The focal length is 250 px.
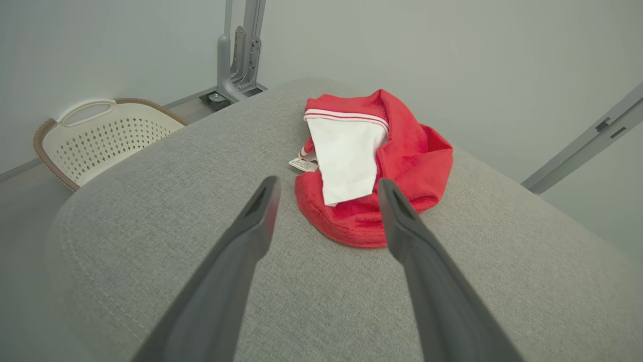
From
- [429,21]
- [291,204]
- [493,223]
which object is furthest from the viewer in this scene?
[429,21]

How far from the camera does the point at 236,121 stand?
0.298 m

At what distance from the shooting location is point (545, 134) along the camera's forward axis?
1.833 feet

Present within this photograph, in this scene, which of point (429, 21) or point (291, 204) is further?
point (429, 21)

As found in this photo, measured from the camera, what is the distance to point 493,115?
22.58 inches

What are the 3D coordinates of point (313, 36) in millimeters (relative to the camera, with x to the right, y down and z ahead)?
(-21, -335, 596)

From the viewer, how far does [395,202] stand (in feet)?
0.314

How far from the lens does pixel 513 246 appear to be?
28.1 cm

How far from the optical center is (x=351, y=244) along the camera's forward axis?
8.43 inches

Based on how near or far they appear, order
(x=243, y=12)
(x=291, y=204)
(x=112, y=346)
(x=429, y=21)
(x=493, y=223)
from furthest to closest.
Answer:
(x=243, y=12) → (x=429, y=21) → (x=493, y=223) → (x=291, y=204) → (x=112, y=346)

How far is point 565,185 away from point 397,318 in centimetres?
72.3

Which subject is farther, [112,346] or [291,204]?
[291,204]

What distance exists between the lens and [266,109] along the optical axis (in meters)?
0.333

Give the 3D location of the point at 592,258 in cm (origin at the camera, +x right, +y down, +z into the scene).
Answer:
(37.7, 12.0, 31.8)

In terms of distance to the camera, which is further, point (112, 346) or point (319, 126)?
point (319, 126)

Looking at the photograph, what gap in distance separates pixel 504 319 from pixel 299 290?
19.0cm

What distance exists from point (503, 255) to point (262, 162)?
0.285 metres

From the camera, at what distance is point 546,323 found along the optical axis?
223 millimetres

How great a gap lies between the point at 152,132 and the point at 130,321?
1.820 ft

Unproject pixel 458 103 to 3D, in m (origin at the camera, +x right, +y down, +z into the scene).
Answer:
(0.329, -0.166, 0.581)

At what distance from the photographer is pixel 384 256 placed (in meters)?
0.222

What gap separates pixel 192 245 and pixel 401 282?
0.175 meters
